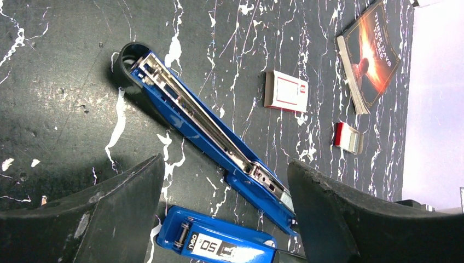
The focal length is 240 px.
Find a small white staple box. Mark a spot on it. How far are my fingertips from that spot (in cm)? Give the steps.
Where the fingertips would meet: at (223, 162), depth ≈ 14.9 cm
Small white staple box: at (285, 91), depth ≈ 26.9 cm
Ahead = object depth - fingertip depth = 26.9 - 14.9 = 12.0 cm
Right of the fingertips ≈ 6.9 cm
Down from the fingertips ≈ -6.5 cm
Total distance = √(ahead² + right² + down²) = √(12.0² + 6.9² + (-6.5)²) = 15.3 cm
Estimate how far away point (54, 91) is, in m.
0.140
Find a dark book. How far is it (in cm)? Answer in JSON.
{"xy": [367, 54], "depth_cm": 42.9}
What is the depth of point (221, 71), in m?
0.222
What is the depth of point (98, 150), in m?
0.157
